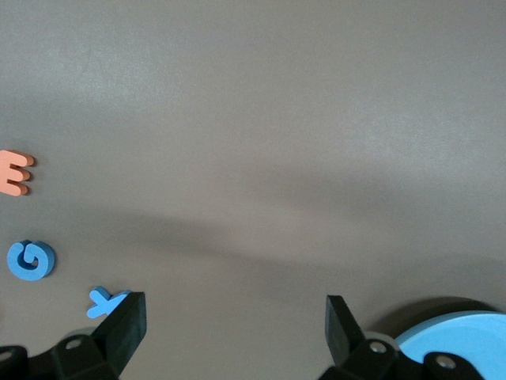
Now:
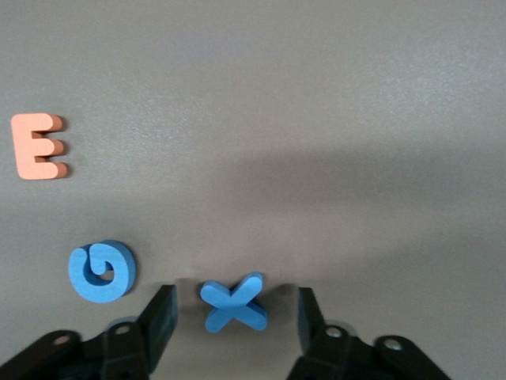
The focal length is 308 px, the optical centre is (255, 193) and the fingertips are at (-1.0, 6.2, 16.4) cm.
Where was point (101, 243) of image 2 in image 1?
[35, 244]
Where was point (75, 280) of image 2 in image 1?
[10, 261]
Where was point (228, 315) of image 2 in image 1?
[102, 311]
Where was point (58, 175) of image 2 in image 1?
[20, 194]
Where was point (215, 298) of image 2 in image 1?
[98, 299]
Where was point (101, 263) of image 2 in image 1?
[31, 256]
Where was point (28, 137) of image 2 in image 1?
[7, 166]
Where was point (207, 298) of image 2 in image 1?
[93, 297]
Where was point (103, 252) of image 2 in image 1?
[35, 251]
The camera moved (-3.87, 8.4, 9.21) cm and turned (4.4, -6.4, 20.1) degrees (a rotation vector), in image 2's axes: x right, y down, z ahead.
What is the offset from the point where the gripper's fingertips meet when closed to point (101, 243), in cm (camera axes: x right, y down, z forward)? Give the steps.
Same point in image 1: (35, 244)
Lens distortion: small
Without the rotation = (35, 244) rotated by (-4.4, 6.4, -20.1) degrees = (111, 328)
Parallax in y = 328 - 243 = 85 px
Pixels from centre = 328 - 193 = 135 px
Depth = (focal length · move down - pixels from centre · move ahead) / parallax = (308 · 8.4 - 135 · 9.21) / 85 = (2587.2 - 1243.35) / 85 = 1343.85 / 85 = 15.8 cm
Right of the camera = (x - centre x) · depth / focal length = (101 - 255) · 15.8 / 308 = -7.9 cm
Down from the camera = (y - centre y) · depth / focal length = (243 - 193) · 15.8 / 308 = 2.6 cm
Offset = (right, down, depth) - fingertips = (-7.9, 2.6, 15.8) - (-1.0, 6.2, 16.4) = (-6.9, -3.6, -0.6) cm
Between the fingers? no
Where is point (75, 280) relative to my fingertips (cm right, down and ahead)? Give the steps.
Same point in image 1: (10, 261)
Lens distortion: small
Without the rotation = (10, 261) rotated by (-4.4, 6.4, -20.1) degrees = (95, 351)
Parallax in y = 351 - 280 = 71 px
Pixels from centre = 351 - 193 = 158 px
Depth = (focal length · move down - pixels from centre · move ahead) / parallax = (308 · 8.4 - 158 · 9.21) / 71 = (2587.2 - 1455.18) / 71 = 1132.02 / 71 = 15.9 cm
Right of the camera ≈ -9.4 cm
Down from the camera ≈ 4.6 cm
Offset = (right, down, depth) - fingertips = (-9.4, 4.6, 15.9) - (-1.0, 6.2, 16.4) = (-8.4, -1.6, -0.5) cm
Between the fingers? no
